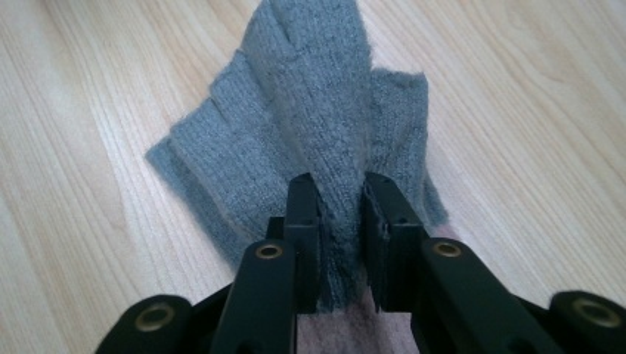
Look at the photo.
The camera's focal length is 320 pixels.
**Question:** Please report how much more distance separates the camera from pixel (22, 188) than from pixel (273, 77). Use cm. Return JSON.
**Answer:** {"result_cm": 4.2}

**Question:** Pixel (307, 338) — depth (cm)? Return JSON.
**Answer:** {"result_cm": 14.0}

**Question:** Depth reading at pixel (327, 80) (cm)? Return JSON.
**Answer:** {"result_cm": 9.7}

**Question:** Need depth of pixel (59, 289) from the camera. Use cm. Return JSON.
**Answer:** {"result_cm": 13.6}

**Question:** How far away from the viewer does pixel (58, 247) sit (cm)? Return JSON.
**Answer:** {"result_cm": 14.0}

**Question:** Could you work out the distance between pixel (22, 188) and pixel (307, 338) (cm)? Return JSON.
**Answer:** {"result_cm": 14.5}

**Question:** Distance of pixel (334, 227) from the lens (cm)? Return JSON.
**Answer:** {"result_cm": 9.2}

